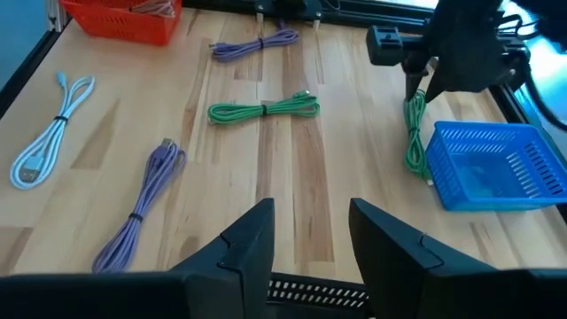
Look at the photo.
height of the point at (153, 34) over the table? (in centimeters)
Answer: 2.2
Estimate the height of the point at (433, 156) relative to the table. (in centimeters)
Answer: 2.4
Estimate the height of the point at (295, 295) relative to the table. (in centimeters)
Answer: 2.4
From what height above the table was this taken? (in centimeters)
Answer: 31.3
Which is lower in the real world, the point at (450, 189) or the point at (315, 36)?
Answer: point at (315, 36)
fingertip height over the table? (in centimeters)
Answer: 21.3
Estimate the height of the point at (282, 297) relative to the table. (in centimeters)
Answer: 1.6
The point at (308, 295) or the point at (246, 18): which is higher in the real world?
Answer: point at (308, 295)
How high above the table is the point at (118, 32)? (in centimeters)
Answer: 1.6
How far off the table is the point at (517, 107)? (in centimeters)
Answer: 1.8
